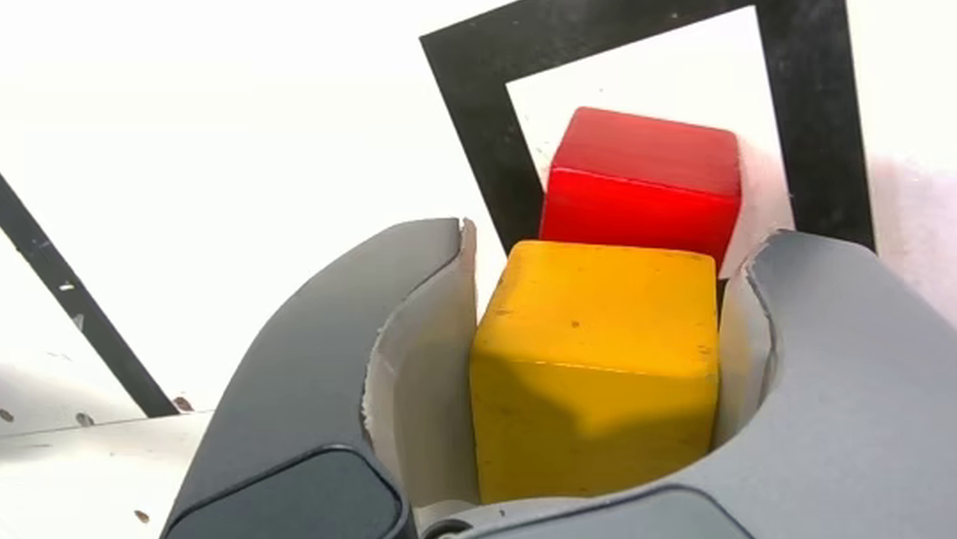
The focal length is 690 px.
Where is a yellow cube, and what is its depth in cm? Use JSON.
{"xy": [594, 353], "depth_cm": 10.7}
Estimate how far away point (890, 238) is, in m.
0.175
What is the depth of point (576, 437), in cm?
11.2
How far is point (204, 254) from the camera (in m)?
0.241
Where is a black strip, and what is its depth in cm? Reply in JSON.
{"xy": [7, 215], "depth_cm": 25.8}
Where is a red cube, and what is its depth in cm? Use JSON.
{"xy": [633, 179], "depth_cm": 14.3}
